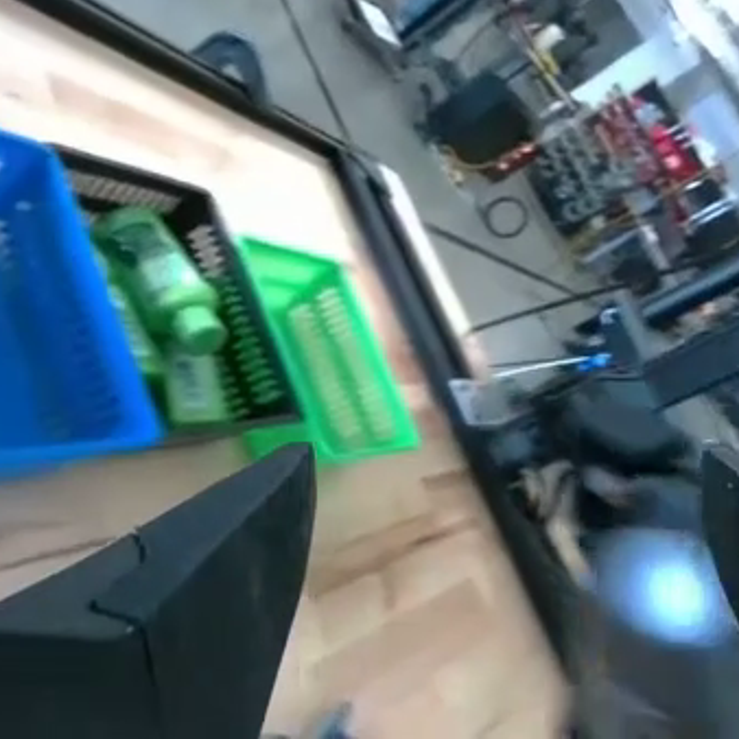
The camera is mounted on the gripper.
Suppose a sheet of paper hides the photo's left half. Would most of the bright green bottle near <173, 298> be hidden?
yes
Turning the camera which way, right or left, would fail to move the black basket near <112, 184> toward the centre of the frame?
right
